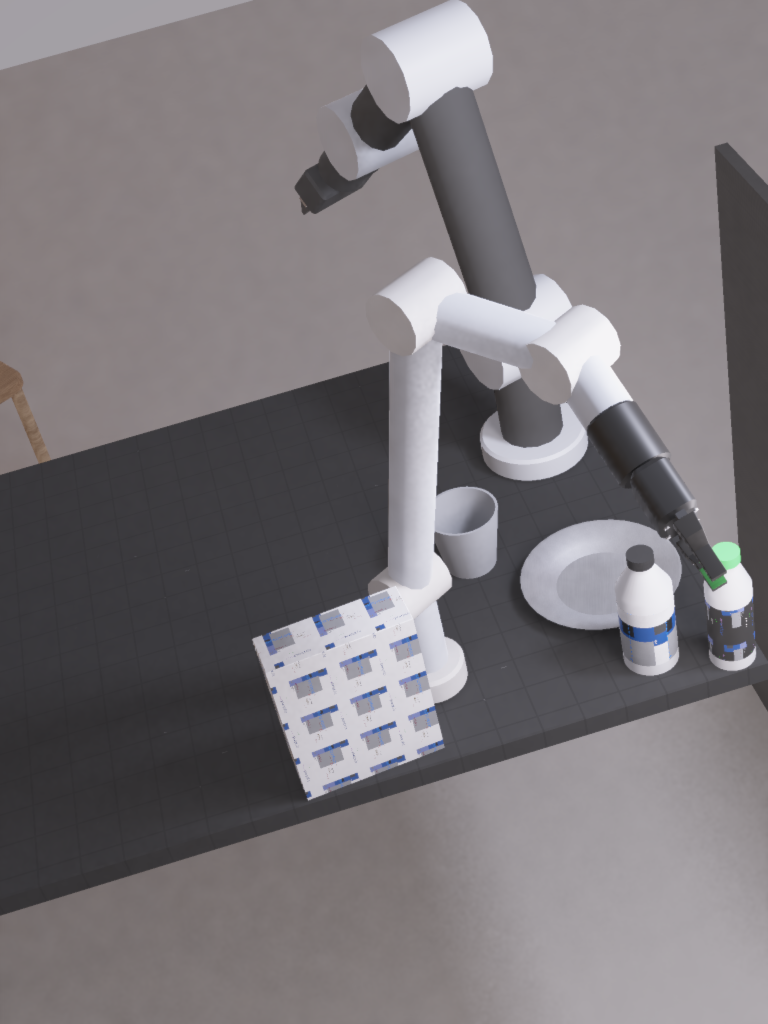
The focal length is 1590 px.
Query: What is the depth value of the cup at pixel (466, 518)?
Result: 1.99 m
Query: What is the depth value of the bottle at pixel (646, 614)?
Result: 1.73 m
Query: What is the depth value of the box at pixel (351, 691)?
Result: 1.67 m
Query: What is the depth value of the plate at pixel (588, 571)?
Result: 1.93 m
